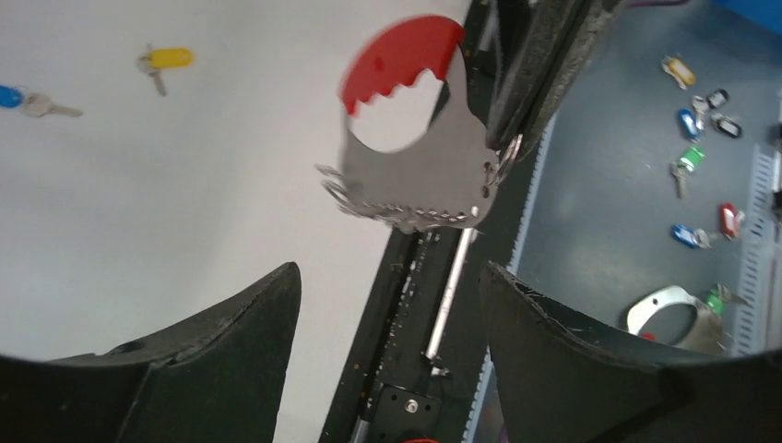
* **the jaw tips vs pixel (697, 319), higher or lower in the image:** higher
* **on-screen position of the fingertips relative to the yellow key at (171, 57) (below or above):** below
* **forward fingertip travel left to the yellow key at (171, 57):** 35.5 cm
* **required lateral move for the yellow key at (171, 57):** left
